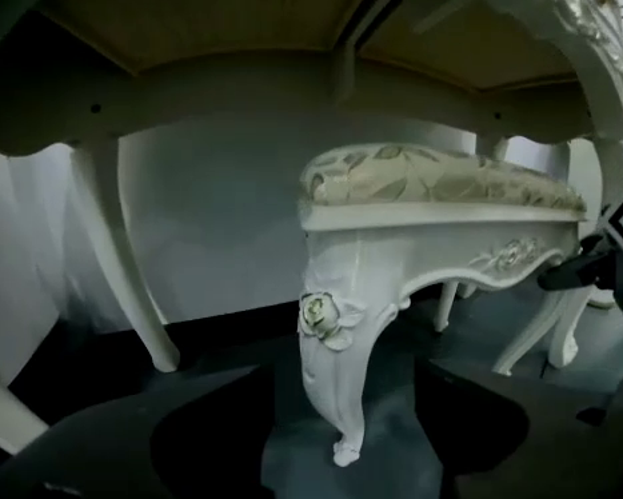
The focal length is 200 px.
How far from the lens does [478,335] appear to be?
402 millimetres

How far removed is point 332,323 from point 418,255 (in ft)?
0.20

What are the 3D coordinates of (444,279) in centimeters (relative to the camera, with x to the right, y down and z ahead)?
(9.0, 2.0, 11.7)

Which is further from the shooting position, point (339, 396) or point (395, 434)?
point (395, 434)

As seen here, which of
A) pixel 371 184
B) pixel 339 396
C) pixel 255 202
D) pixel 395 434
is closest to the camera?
pixel 371 184

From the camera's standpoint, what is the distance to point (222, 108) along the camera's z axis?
0.35 m

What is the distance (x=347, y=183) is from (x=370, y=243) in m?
0.03

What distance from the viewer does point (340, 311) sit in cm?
10.3

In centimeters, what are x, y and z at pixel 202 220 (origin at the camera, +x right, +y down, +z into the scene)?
(-24.3, -6.5, 42.9)

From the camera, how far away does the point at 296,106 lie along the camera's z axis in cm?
37.3

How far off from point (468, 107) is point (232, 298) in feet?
2.43

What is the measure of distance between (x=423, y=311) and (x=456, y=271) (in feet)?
1.68

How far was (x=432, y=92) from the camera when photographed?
1.024ft

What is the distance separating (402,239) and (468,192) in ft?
0.17

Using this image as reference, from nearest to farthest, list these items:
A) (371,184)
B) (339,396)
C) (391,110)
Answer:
(371,184)
(339,396)
(391,110)

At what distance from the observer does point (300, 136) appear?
1.331 feet

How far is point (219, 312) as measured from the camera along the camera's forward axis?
1.666ft

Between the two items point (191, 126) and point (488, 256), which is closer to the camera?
point (488, 256)

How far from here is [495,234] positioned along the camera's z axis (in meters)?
0.10

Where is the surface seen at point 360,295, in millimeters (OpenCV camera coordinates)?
(26, 24, 102)

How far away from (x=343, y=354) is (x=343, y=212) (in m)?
0.08

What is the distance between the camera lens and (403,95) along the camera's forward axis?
31.2 centimetres
